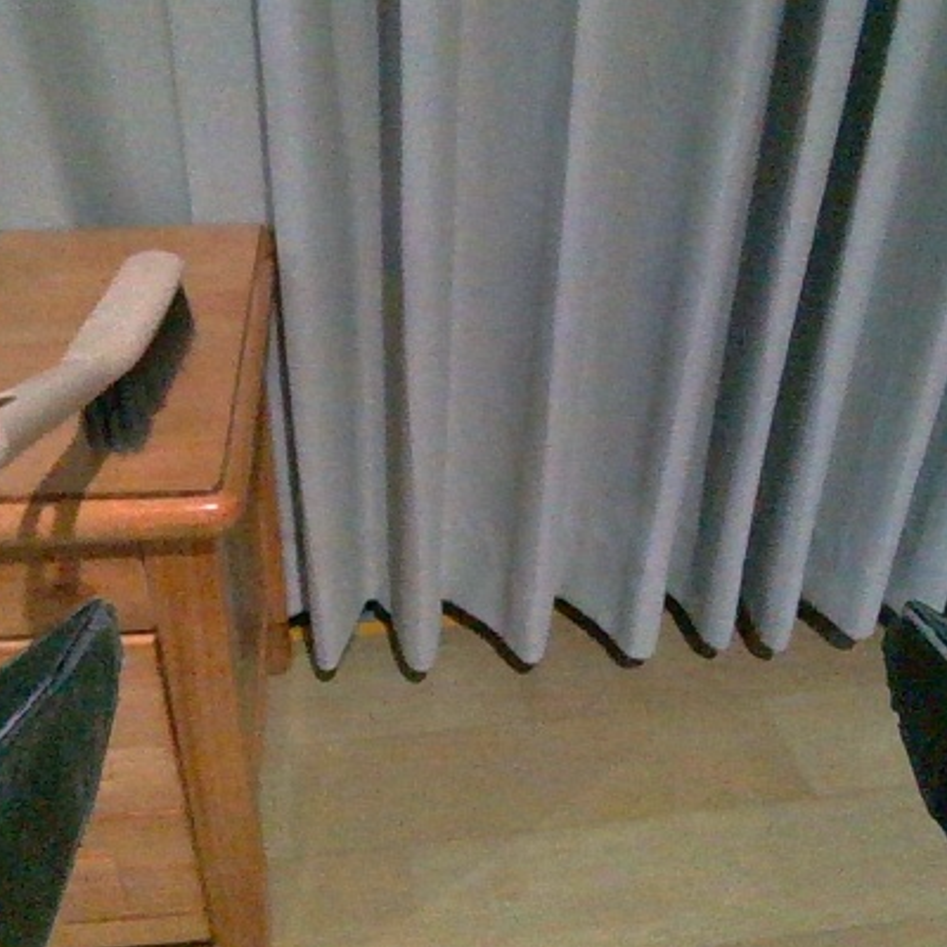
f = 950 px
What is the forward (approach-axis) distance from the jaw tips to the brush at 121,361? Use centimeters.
34.7 centimeters more.
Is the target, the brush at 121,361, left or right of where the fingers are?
For the brush at 121,361, it's left.
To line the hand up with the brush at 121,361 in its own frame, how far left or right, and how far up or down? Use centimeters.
Go 15.8 centimeters left and 13.8 centimeters down.
